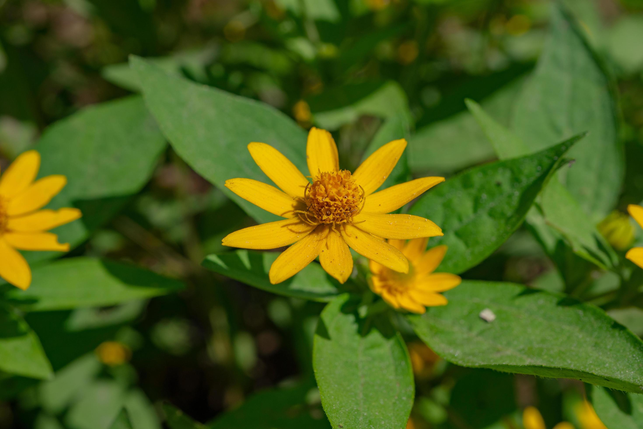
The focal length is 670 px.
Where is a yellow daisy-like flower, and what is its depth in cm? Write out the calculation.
Location: (330, 208)
Edges: (226, 185), (440, 229)
Size in pixels = √((440 − 226)² + (229 − 185)²) = 218 px
True size ≈ 2.9 cm
Distance = focal length × true size / size in pixels = 670 × 2.9 / 218 = 8.9 cm
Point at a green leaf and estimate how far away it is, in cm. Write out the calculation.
Location: (572, 112)
Edges: (554, 6), (600, 218)
Size in pixels = √((600 − 554)² + (218 − 6)²) = 217 px
True size ≈ 3.5 cm
Distance = focal length × true size / size in pixels = 670 × 3.5 / 217 = 10.8 cm
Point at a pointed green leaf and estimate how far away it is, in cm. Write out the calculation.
Location: (219, 130)
Edges: (130, 63), (302, 195)
Size in pixels = √((302 − 130)² + (195 − 63)²) = 217 px
True size ≈ 3.1 cm
Distance = focal length × true size / size in pixels = 670 × 3.1 / 217 = 9.6 cm
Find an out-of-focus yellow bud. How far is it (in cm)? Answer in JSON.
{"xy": [617, 230], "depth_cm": 9.6}
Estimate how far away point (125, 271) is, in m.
0.105
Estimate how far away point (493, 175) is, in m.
0.091
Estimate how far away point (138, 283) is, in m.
0.104
